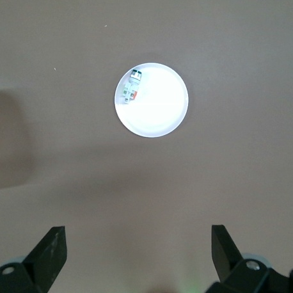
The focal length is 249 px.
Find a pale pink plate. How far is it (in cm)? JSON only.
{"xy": [163, 117], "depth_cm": 63.4}
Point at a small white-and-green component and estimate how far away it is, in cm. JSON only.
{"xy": [131, 87], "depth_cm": 59.9}
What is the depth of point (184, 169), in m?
0.66
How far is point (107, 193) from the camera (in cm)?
67.3
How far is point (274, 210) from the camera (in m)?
0.68
